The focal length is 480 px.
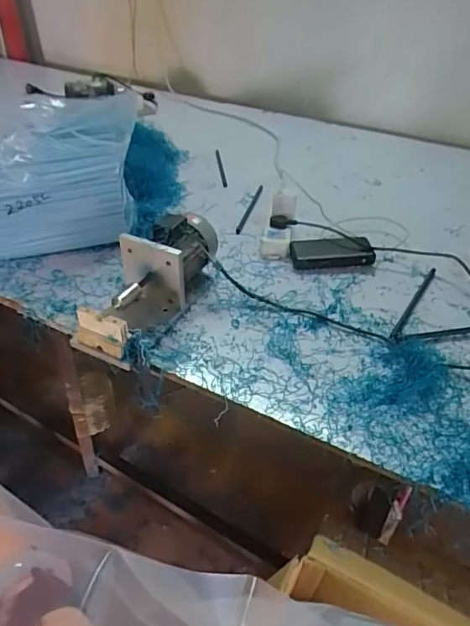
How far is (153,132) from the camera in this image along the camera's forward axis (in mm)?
1293

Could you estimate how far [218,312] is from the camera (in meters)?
0.808

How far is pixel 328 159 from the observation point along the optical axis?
1302 mm

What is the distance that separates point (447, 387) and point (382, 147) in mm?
837

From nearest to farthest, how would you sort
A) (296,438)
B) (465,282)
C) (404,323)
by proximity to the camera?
(404,323), (465,282), (296,438)

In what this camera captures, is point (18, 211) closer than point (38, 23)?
Yes

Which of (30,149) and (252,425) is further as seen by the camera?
(252,425)

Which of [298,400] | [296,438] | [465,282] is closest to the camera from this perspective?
[298,400]

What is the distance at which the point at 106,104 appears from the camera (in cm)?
80.4

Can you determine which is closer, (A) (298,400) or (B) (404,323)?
(A) (298,400)

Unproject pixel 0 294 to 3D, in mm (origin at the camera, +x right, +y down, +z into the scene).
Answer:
(-417, -34, 851)

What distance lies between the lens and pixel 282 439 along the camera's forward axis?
154.4cm

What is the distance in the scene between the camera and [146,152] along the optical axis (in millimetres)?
1269

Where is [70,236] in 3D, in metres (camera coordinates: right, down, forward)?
(-0.318, -0.149, 0.925)

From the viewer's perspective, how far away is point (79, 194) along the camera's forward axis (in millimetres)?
878

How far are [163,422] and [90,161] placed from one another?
0.958m

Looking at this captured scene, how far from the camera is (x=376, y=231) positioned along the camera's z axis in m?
1.005

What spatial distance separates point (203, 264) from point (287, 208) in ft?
0.784

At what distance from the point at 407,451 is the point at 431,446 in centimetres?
3.3

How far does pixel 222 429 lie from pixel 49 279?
2.842 feet

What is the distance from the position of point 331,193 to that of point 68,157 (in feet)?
2.014

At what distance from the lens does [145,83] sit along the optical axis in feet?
6.618

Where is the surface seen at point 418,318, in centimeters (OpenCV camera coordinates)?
(30.8, 0.9, 80.2)
